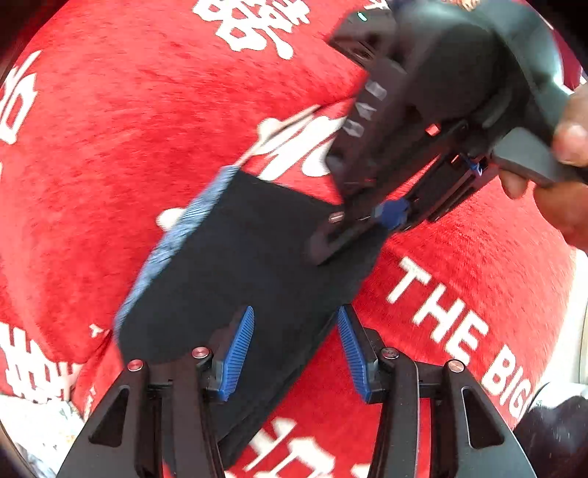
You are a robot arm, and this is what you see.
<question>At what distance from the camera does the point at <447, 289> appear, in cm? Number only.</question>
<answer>16.1</answer>
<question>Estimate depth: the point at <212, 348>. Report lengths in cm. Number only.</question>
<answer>8.6</answer>
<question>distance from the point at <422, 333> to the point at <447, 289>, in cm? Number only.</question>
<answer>4.4</answer>
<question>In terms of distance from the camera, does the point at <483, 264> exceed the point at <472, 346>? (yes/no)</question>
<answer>Yes</answer>
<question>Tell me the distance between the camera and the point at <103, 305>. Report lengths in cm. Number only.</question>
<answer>25.3</answer>
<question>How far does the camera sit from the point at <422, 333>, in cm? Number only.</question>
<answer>15.3</answer>
